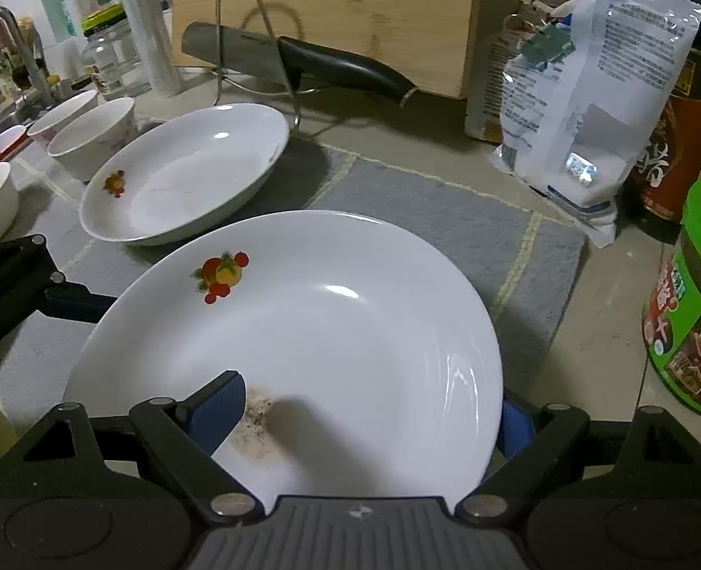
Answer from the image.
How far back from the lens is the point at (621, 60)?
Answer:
17.0 centimetres
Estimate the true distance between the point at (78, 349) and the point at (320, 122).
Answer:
27.8 centimetres
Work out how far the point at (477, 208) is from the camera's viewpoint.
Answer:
26.2 centimetres
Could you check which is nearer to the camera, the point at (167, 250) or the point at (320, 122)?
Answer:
the point at (167, 250)
